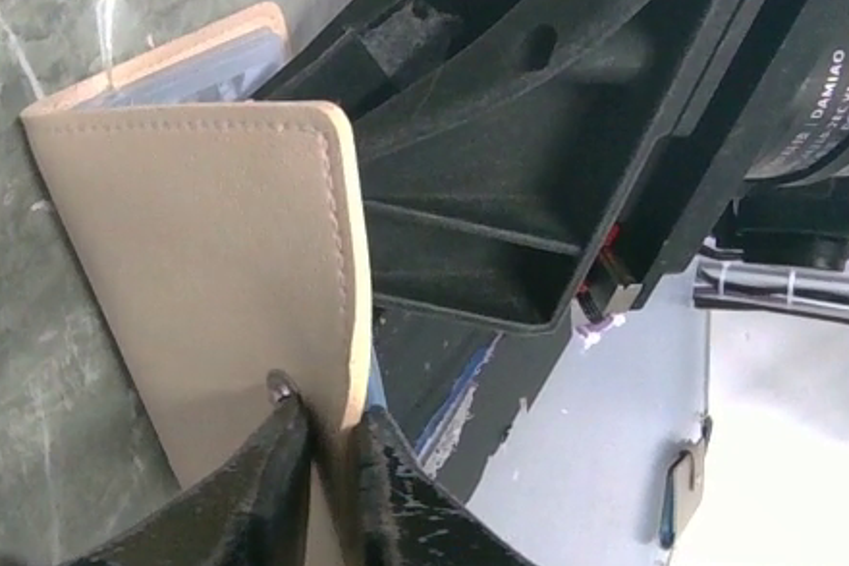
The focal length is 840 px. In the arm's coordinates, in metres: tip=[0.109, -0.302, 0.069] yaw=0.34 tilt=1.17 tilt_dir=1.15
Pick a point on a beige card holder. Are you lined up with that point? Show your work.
Beige card holder: at (207, 198)
Spot straight below the gripper: (190, 392)
Error right in the picture ≈ -0.017 m (as if seen from straight overhead; perspective puts the point's pixel right of the landing spot)
Error up in the picture ≈ 0.039 m
Picture right, in the arm's axes = (cos(yaw), sin(yaw)) = (cos(0.34), sin(0.34)) = (0.943, 0.333)
Picture up, in the arm's axes = (-sin(yaw), cos(yaw)) = (-0.333, 0.943)
Move = error right * picture right + error up * picture up = -0.017 * (0.943, 0.333) + 0.039 * (-0.333, 0.943) = (-0.029, 0.031) m
Goal = tip + move = (0.109, -0.302) + (-0.029, 0.031) = (0.080, -0.271) m
Distance to move = sqrt((-0.029)^2 + 0.031^2) = 0.042 m
Lined up (within 0.02 m)? 0.042 >= 0.02, so no
